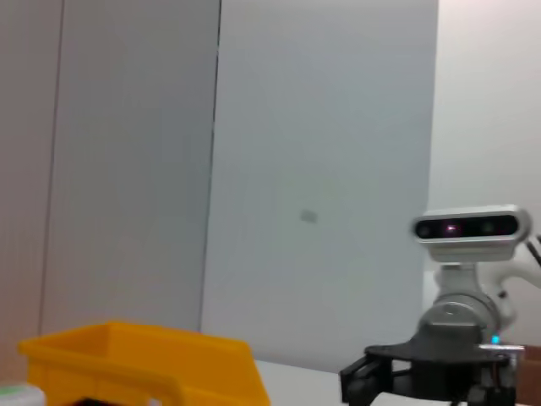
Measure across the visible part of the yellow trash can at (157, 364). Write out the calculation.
Physical size ≈ 22.2 cm
Endpoints: (29, 364), (254, 364)
Size in pixels = 254 - 29 = 225 px
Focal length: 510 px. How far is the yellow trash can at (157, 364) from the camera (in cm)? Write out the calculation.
Depth = focal length · physical size / size in pixels = 510 · 22.2 / 225 = 50.3 cm
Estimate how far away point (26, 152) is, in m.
0.57
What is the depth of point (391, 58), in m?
0.90
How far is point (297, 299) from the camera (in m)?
0.93
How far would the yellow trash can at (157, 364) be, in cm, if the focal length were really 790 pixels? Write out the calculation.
Depth = focal length · physical size / size in pixels = 790 · 22.2 / 225 = 77.9 cm
